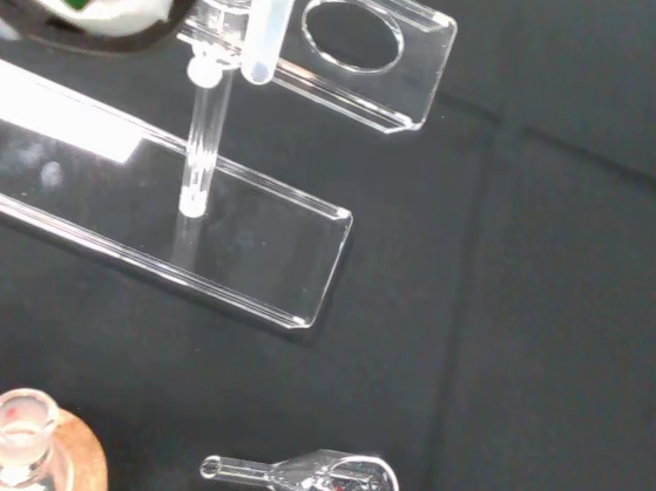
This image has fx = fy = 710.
Query: At what distance from the camera does the base plate at pixel column 222, row 240 appear, in millimetres? Format: JSON
Result: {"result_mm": 462}
Query: Quick one: depth of point column 432, row 125, in millimetres? Format: JSON
Result: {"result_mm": 568}
Query: Guess how far point column 558, row 145 is from the lens. Give it in millimetres. Format: JSON
Result: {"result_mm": 595}
Query: Which of these is closer to the viewer: point column 92, row 366 or point column 19, row 410? Format: JSON
Result: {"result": "point column 19, row 410"}
